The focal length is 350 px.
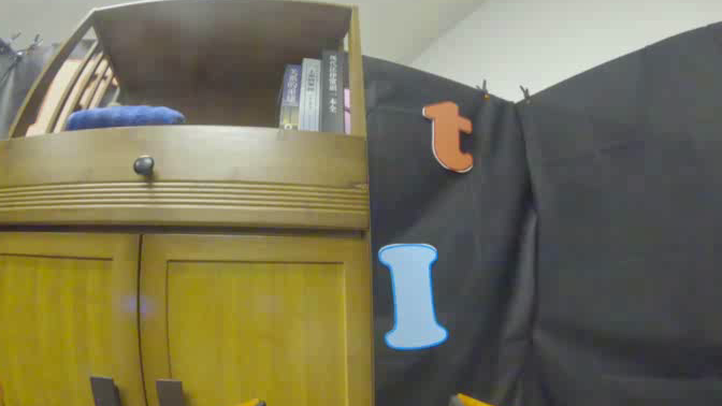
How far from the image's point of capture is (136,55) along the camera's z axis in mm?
672

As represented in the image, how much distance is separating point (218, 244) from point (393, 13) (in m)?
2.566

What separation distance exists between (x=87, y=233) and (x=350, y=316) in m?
0.351

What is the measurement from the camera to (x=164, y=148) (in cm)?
38.3

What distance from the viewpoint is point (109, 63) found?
64.2cm

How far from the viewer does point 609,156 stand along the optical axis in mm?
920

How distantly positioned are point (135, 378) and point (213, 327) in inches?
4.96

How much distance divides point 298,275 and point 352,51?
48.3cm

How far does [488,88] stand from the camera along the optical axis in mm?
1410

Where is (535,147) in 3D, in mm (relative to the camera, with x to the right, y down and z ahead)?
(670, -268, 1207)

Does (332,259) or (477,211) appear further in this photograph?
(477,211)

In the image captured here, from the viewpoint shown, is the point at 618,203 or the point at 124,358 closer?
the point at 124,358

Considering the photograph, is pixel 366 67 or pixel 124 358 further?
pixel 366 67

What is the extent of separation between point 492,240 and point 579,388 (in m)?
0.593

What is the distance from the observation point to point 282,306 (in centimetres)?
37.7

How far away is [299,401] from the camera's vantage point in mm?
343

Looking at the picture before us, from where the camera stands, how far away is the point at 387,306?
812 mm

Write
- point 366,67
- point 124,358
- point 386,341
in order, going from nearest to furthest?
point 124,358, point 386,341, point 366,67

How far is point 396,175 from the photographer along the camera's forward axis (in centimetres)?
97.5

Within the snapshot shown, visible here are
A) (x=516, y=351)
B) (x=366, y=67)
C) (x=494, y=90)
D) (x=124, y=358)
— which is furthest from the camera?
(x=494, y=90)

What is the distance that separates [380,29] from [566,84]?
171.6cm

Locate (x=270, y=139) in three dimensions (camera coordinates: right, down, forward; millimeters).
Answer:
(-118, -98, 438)

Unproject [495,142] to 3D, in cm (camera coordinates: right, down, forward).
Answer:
(49.7, -27.2, 120.4)
